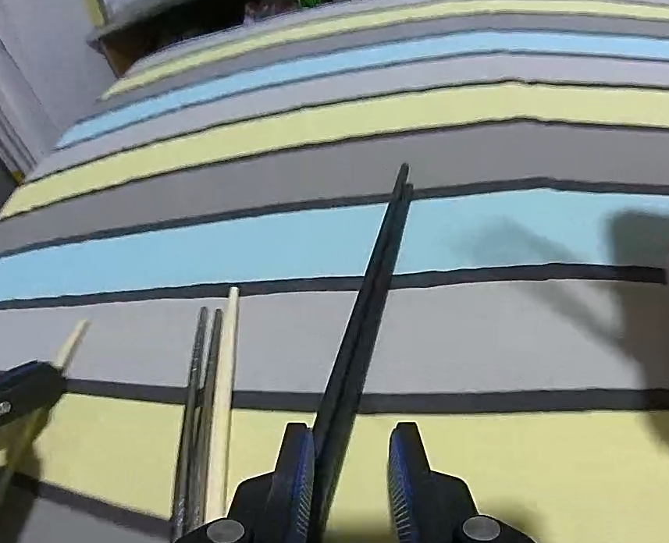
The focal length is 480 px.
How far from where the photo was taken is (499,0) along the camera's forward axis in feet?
1.274

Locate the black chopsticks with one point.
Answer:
[362, 302]

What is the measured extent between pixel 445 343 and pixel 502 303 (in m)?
0.026

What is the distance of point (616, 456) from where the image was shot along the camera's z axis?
0.115 metres

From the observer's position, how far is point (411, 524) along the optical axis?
7.9 centimetres

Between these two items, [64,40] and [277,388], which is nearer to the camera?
[277,388]

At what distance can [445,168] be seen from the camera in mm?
223

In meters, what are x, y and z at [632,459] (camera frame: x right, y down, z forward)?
(0.087, 0.053, 0.113)

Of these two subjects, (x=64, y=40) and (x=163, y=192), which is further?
(x=64, y=40)

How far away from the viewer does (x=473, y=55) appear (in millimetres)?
307

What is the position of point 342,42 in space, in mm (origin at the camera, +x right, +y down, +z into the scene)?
(6, -200, 385)

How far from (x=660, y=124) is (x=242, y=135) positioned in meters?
0.255

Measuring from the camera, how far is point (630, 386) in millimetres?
127

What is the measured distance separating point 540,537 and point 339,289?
117mm

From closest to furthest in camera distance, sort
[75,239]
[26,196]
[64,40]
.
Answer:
1. [75,239]
2. [26,196]
3. [64,40]

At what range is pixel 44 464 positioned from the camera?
170 millimetres

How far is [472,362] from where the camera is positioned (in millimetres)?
151

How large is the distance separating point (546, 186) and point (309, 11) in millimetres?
409
